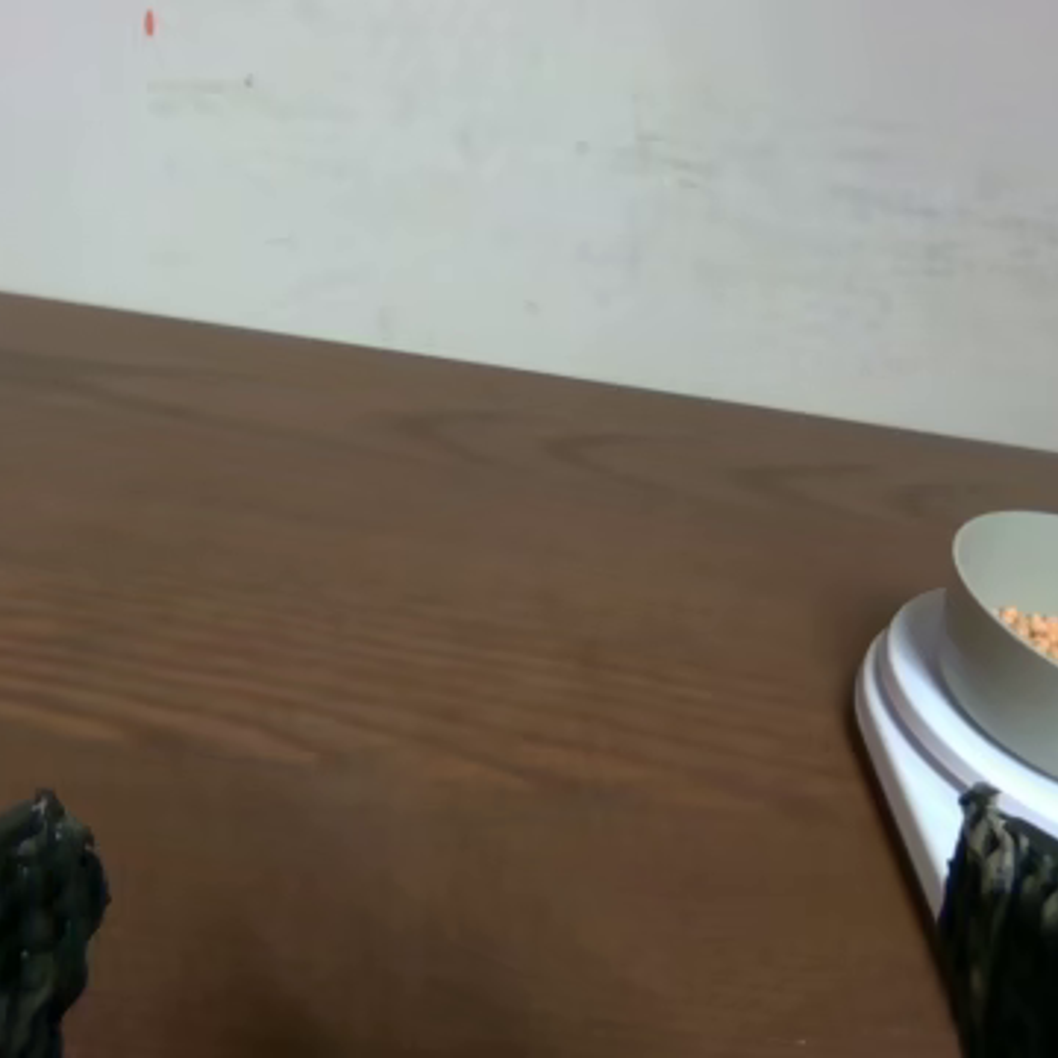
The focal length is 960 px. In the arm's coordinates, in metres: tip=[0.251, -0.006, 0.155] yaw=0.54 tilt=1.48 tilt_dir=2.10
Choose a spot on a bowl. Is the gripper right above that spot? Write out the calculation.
Bowl: at (1047, 562)
Going straight down, the gripper lands: below the image
Error right in the image ≈ 0.222 m
Error up in the image ≈ 0.252 m
Image right, in the arm's axes = (cos(yaw), sin(yaw)) = (cos(0.54), sin(0.54)) = (0.858, 0.514)
Image up, in the arm's axes = (-sin(yaw), cos(yaw)) = (-0.514, 0.858)
Move = error right × image right + error up × image up = 0.222 × (0.858, 0.514) + 0.252 × (-0.514, 0.858) = (0.061, 0.330) m
New position = tip + move = (0.251, -0.006) + (0.061, 0.330) = (0.312, 0.324) m
Length of the move = √(0.061² + 0.330²) = 0.336 m
Lined up (within 0.02 m)? 0.336 ≥ 0.02, so no
